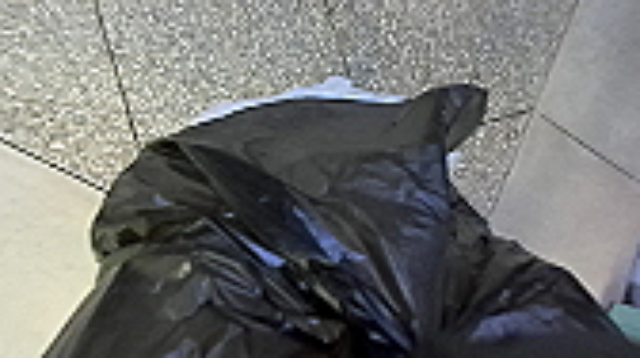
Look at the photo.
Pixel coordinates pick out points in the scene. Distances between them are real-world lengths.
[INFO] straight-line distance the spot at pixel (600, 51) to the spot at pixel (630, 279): 736 mm
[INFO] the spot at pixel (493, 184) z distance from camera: 999 mm
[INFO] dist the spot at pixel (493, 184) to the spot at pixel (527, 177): 121 mm
